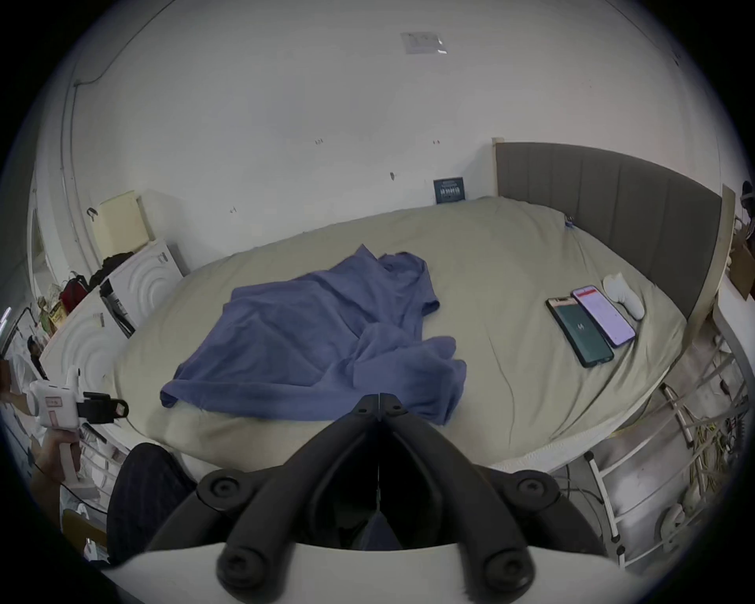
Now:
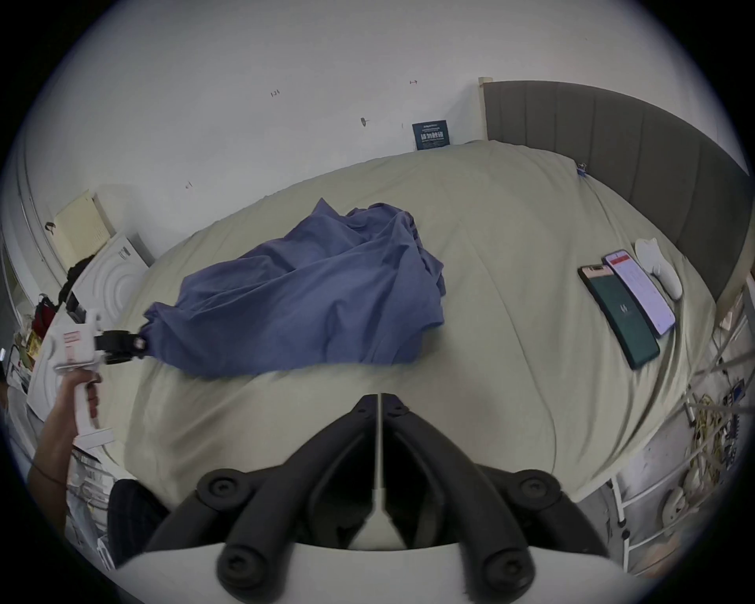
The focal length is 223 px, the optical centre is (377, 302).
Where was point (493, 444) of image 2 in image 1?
[468, 405]
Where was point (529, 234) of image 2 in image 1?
[511, 278]
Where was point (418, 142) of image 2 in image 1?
[438, 196]
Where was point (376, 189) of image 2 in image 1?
[400, 239]
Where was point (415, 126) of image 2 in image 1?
[436, 182]
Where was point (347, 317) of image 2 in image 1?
[379, 324]
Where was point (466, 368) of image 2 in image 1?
[453, 360]
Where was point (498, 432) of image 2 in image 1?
[472, 398]
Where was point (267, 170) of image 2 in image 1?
[307, 209]
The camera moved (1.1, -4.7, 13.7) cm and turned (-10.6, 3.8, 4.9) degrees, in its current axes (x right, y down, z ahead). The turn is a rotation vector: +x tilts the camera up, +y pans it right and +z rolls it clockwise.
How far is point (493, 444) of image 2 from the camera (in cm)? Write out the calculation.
In image 1: (468, 405)
Lens distortion: too large to triangulate
Depth by eye ~ 15.1 cm
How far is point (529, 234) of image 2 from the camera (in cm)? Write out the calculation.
In image 1: (511, 278)
Lens distortion: too large to triangulate
Depth by eye ~ 30.0 cm
